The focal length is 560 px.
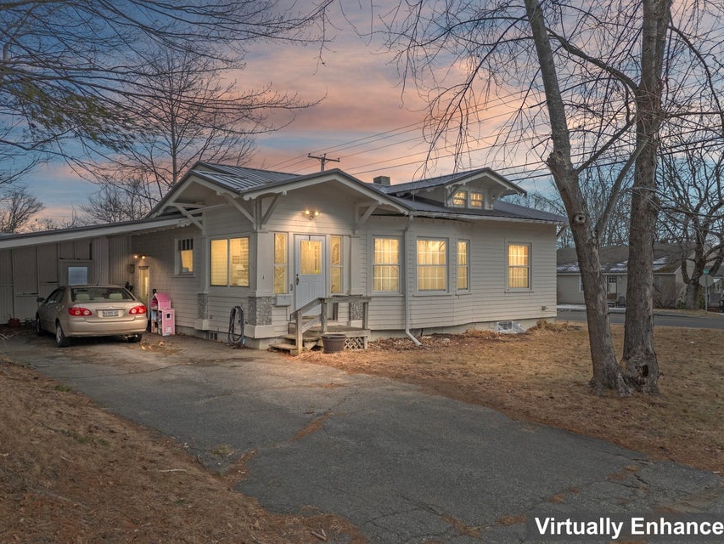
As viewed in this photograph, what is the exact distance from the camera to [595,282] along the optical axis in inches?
313

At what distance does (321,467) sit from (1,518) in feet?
8.43

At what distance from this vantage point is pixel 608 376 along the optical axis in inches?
312

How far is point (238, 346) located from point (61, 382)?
14.9 feet

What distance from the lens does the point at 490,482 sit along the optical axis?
4777 millimetres

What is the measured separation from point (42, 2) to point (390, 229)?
9835 millimetres

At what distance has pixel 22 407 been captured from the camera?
5541mm

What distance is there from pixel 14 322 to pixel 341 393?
1231 centimetres

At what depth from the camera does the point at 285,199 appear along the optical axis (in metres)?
12.2

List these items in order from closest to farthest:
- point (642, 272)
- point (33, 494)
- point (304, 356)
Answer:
point (33, 494) → point (642, 272) → point (304, 356)

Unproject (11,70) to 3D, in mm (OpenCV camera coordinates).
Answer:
(-3153, -1805, 4898)

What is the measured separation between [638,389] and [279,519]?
241 inches

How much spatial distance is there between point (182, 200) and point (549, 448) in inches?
435

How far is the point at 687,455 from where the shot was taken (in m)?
5.70

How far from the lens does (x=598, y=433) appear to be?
6.39 m

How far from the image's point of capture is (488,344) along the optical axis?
13995mm

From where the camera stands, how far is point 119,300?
486 inches

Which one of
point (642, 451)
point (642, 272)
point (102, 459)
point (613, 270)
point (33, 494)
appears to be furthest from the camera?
point (613, 270)

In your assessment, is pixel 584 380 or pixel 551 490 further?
pixel 584 380

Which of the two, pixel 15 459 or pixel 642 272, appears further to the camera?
pixel 642 272

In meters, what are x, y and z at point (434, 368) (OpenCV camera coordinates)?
(1.34, 1.78, 10.30)

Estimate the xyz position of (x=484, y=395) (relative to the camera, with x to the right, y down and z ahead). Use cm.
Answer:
(176, 178, 807)

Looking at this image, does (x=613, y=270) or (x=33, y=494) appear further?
(x=613, y=270)
